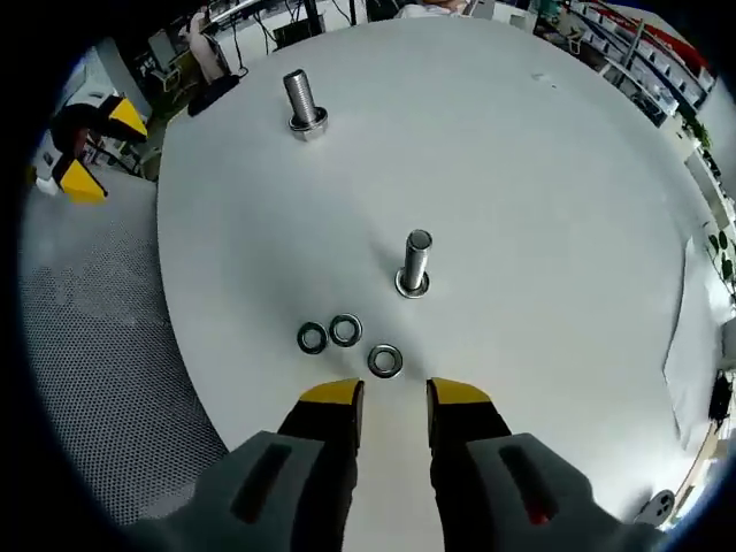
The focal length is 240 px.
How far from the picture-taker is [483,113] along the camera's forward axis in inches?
7.81

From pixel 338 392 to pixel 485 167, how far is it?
7.36 inches

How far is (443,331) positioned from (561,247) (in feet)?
0.371

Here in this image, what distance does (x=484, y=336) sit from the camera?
5.16 inches

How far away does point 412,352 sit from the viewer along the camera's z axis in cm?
13.0

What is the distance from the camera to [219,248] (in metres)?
0.158

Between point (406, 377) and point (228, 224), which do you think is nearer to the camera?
point (406, 377)

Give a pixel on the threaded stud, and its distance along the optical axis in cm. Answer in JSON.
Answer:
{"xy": [415, 265], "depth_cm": 10.1}

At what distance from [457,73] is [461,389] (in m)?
0.357

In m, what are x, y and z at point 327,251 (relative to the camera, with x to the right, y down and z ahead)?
(-0.038, -0.014, 0.152)

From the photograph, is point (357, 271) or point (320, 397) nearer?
point (320, 397)

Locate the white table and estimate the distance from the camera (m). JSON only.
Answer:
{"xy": [552, 207], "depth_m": 0.158}

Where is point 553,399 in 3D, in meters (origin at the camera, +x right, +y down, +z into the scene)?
(0.109, 0.082, 0.114)

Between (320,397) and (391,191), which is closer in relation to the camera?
(320,397)

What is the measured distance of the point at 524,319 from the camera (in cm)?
13.3

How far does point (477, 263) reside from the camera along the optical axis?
14.6 centimetres

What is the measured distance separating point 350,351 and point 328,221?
86 millimetres

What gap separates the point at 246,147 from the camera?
0.644ft

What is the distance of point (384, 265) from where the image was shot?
0.148m
